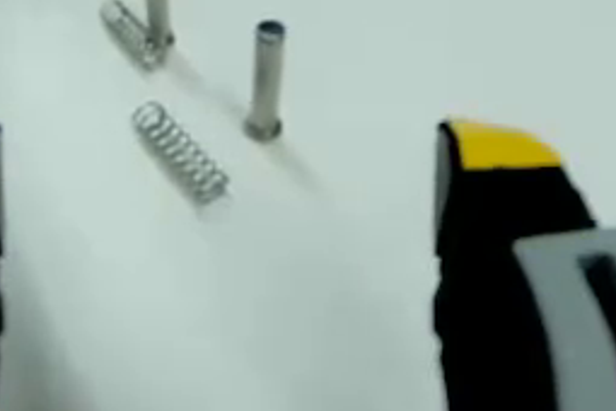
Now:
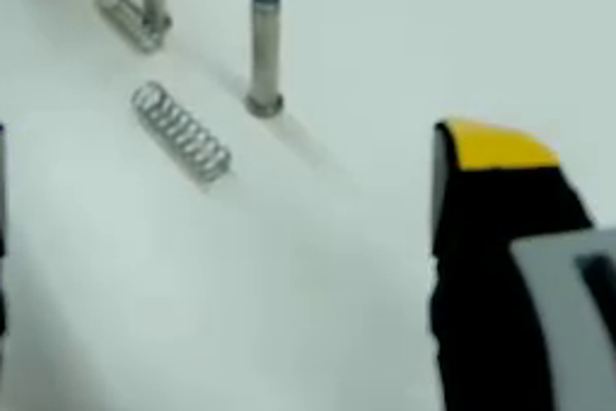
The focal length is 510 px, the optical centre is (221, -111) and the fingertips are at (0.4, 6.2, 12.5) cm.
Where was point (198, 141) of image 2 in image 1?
[196, 163]
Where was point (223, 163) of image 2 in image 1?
[220, 185]
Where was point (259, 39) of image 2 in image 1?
[262, 67]
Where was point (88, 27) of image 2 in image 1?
[91, 40]
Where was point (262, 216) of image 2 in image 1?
[255, 238]
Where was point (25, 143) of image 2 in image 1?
[22, 147]
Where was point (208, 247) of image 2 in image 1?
[202, 266]
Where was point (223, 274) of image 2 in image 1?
[214, 293]
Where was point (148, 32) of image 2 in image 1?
[150, 49]
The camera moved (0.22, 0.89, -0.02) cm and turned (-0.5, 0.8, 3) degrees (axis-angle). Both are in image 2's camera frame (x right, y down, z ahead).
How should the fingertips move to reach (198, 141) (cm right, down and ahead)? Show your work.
Same point in image 1: (196, 163)
Lens distortion: too large to triangulate
Depth ≈ 18.1 cm
Right of the camera ≈ -0.9 cm
Down from the camera ≈ 9.8 cm
From the fingertips = (right, down, depth) - fingertips = (-0.9, 9.8, 18.1) - (0.4, 6.2, 12.5) = (-1.3, 3.6, 5.6) cm
Between the fingers? no
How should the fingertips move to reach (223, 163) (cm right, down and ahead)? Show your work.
Same point in image 1: (220, 185)
Lens distortion: too large to triangulate
Depth ≈ 17.1 cm
Right of the camera ≈ 0.1 cm
Down from the camera ≈ 10.2 cm
From the fingertips = (right, down, depth) - fingertips = (0.1, 10.2, 17.1) - (0.4, 6.2, 12.5) = (-0.3, 4.0, 4.6) cm
Between the fingers? no
